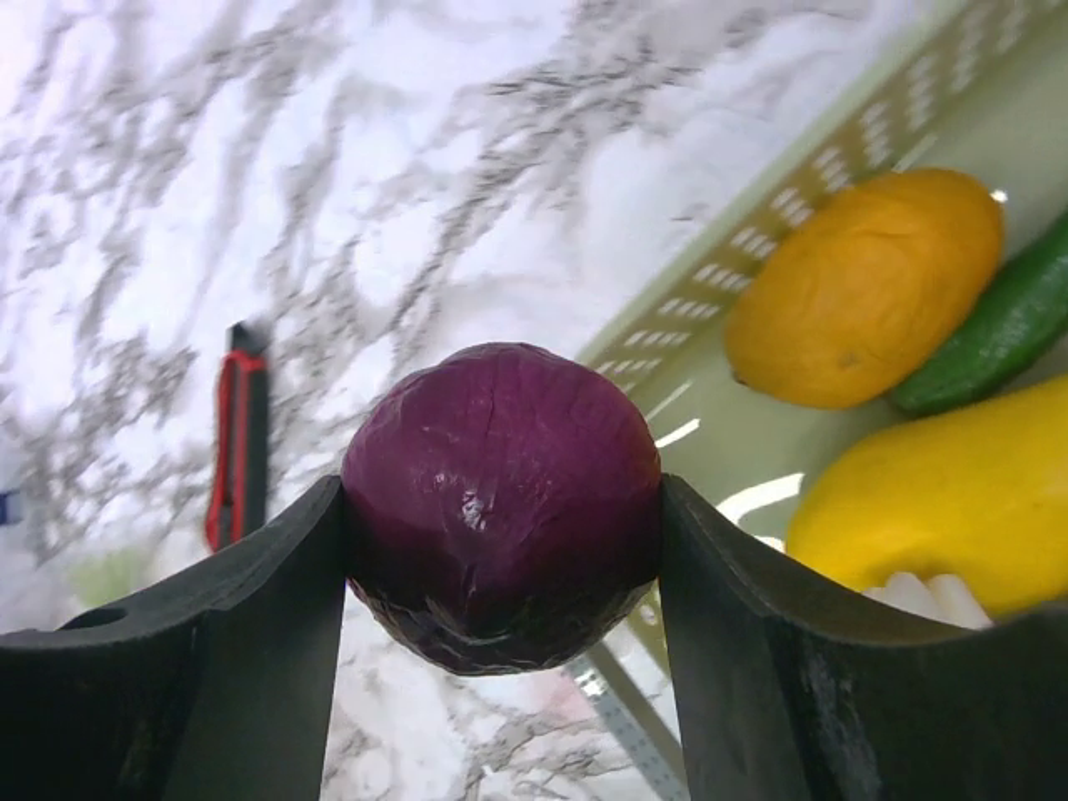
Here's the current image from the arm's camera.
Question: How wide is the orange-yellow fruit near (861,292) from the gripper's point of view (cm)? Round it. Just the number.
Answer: 5

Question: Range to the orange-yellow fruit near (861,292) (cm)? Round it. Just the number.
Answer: 19

